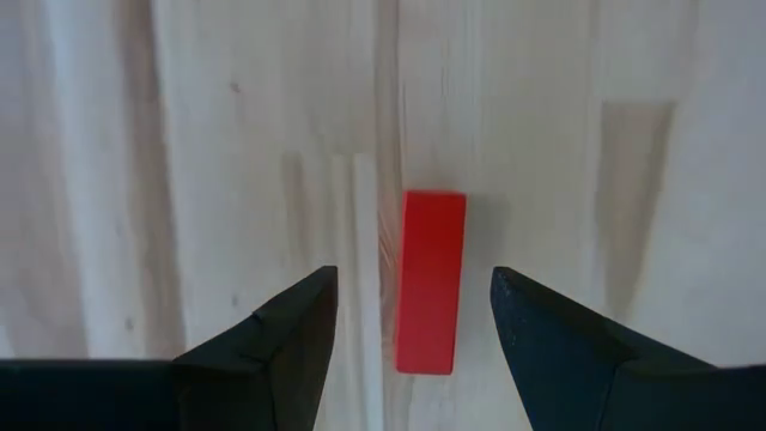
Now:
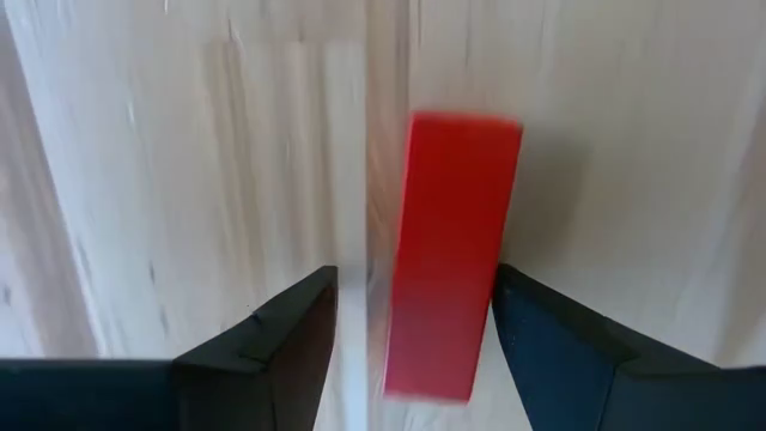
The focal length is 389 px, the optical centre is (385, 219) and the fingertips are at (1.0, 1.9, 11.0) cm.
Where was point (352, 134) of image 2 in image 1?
[369, 203]
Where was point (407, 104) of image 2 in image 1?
[401, 186]
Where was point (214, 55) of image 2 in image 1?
[288, 161]
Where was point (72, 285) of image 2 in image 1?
[176, 311]
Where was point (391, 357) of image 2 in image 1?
[399, 349]
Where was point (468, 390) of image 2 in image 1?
[450, 368]
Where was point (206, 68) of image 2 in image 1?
[282, 169]
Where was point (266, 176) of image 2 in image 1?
[316, 229]
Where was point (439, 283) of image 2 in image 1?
[427, 289]
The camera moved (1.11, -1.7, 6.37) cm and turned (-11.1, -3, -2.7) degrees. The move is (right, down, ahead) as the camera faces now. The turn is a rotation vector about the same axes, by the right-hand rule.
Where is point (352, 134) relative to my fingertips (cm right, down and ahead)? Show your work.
Same point in image 1: (369, 203)
Lens distortion: small
Corrected for the turn = (369, 203) rotated by (11.1, 3, 2.7) degrees = (392, 126)
Shift in x = 392 - 352 = 40 px
Pixels from centre = 392 - 385 = 7 px
Depth = (focal length * move right - pixels from centre * move ahead) / shift = (389 * 1.11 - 7 * 6.37) / 40 = (431.79 - 44.59) / 40 = 387.2 / 40 = 9.7 cm
Right of the camera = (x - centre x) * depth / focal length = (352 - 385) * 9.7 / 389 = -0.8 cm
Down from the camera = (y - centre y) * depth / focal length = (134 - 219) * 9.7 / 389 = -2.1 cm
Offset = (right, down, depth) - fingertips = (-0.8, -2.1, 9.7) - (1.0, 1.9, 11.0) = (-1.8, -4.0, -1.3) cm
Between the fingers? no
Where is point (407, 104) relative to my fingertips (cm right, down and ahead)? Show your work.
Same point in image 1: (401, 186)
Lens distortion: small
Corrected for the turn = (401, 186) rotated by (11.1, 3, 2.7) degrees = (426, 109)
Shift in x = 426 - 407 = 19 px
Pixels from centre = 426 - 385 = 41 px
Depth = (focal length * move right - pixels from centre * move ahead) / shift = (389 * 1.11 - 41 * 6.37) / 19 = (431.79 - 261.17) / 19 = 170.62 / 19 = 9.0 cm
Right of the camera = (x - centre x) * depth / focal length = (407 - 385) * 9.0 / 389 = 0.5 cm
Down from the camera = (y - centre y) * depth / focal length = (104 - 219) * 9.0 / 389 = -2.7 cm
Offset = (right, down, depth) - fingertips = (0.5, -2.7, 9.0) - (1.0, 1.9, 11.0) = (-0.5, -4.6, -2.0) cm
Between the fingers? no
